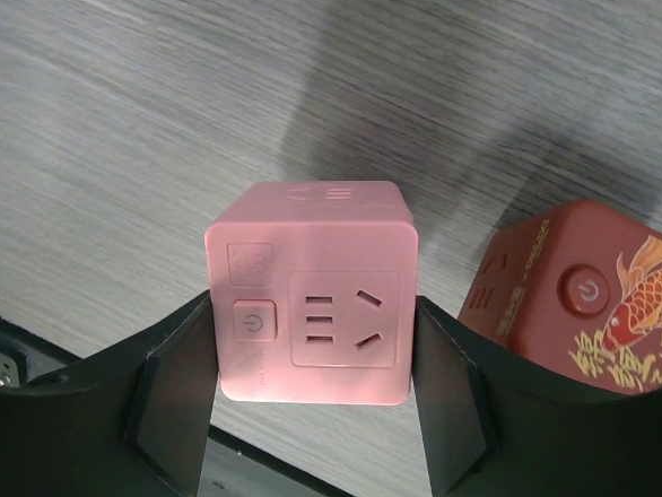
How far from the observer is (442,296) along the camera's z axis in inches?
8.38

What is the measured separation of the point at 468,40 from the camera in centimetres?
15.0

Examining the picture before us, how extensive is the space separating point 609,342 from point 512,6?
108mm

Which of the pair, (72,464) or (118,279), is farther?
(118,279)

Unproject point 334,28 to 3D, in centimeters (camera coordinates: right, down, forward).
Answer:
(0.1, -8.0, 15.9)

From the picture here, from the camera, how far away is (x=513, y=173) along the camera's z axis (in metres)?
0.171

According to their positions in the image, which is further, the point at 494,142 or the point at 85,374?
the point at 494,142

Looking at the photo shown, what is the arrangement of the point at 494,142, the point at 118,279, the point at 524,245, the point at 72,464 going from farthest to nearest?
1. the point at 118,279
2. the point at 494,142
3. the point at 524,245
4. the point at 72,464

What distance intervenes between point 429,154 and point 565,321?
82 millimetres

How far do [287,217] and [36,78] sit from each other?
0.557 ft

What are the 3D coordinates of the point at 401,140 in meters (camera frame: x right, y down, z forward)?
(0.028, -0.043, 0.176)

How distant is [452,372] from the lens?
0.097m

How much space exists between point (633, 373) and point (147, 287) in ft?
0.801

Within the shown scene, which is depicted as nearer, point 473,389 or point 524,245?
point 473,389

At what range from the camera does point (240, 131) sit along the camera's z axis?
193mm

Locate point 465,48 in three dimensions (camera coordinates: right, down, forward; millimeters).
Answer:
(47, -69, 152)

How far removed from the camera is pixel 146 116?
0.660 ft

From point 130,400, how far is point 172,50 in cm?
15.4

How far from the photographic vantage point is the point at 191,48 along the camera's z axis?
0.177 meters

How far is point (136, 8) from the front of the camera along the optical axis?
0.174 m

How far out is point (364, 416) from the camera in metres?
0.279

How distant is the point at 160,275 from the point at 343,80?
0.525ft

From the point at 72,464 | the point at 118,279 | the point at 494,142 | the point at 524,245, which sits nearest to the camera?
the point at 72,464
